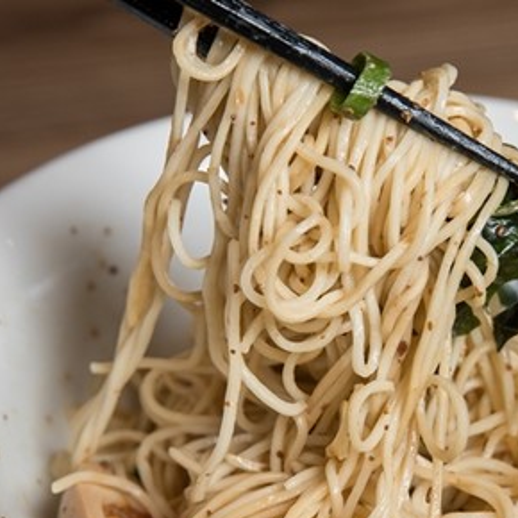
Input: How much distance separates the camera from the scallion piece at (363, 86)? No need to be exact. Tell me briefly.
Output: Its depth is about 354 mm.
